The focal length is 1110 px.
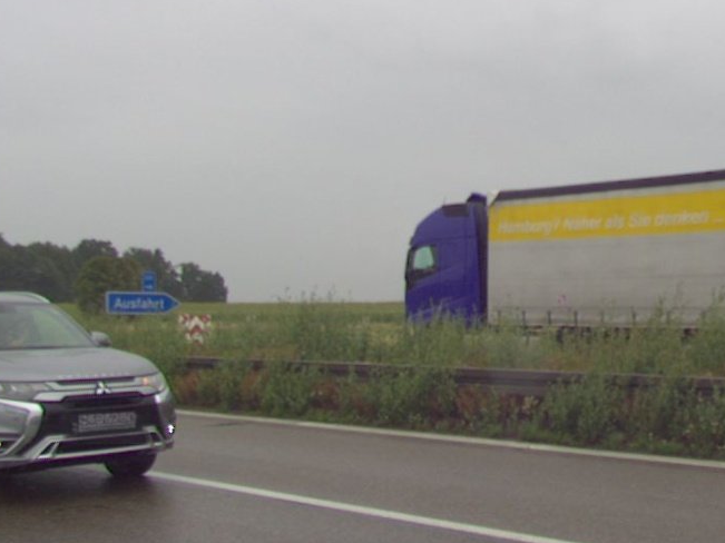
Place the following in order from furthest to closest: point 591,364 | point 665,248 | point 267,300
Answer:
point 665,248, point 267,300, point 591,364

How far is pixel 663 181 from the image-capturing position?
66.7ft

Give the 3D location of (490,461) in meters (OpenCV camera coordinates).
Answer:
(1.27, 1.80, 10.76)

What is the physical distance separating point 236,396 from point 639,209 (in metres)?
9.03

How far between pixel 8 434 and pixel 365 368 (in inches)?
208

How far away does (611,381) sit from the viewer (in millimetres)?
11851

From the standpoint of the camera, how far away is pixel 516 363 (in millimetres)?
13521

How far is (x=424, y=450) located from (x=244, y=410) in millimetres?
5443

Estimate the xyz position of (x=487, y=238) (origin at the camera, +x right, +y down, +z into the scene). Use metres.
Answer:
(2.77, -0.71, 24.29)

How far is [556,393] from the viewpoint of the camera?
12.1m

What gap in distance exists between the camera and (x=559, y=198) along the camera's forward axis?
22.6 metres

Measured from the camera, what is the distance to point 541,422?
12.6 metres

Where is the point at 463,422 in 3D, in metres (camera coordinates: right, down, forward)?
(1.27, 1.81, 13.56)

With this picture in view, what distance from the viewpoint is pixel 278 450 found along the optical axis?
1199 centimetres

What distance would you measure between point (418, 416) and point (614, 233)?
9.07m

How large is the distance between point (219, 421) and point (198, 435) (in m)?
2.13

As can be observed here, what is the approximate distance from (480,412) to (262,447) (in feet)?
8.41

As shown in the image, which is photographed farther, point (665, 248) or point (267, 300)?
point (665, 248)

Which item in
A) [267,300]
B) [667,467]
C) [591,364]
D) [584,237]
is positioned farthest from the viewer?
[584,237]

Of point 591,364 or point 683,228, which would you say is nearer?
point 591,364

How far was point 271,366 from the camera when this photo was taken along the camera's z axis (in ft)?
52.4

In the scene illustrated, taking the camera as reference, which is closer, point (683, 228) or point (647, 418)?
point (647, 418)

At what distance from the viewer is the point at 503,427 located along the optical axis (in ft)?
41.3
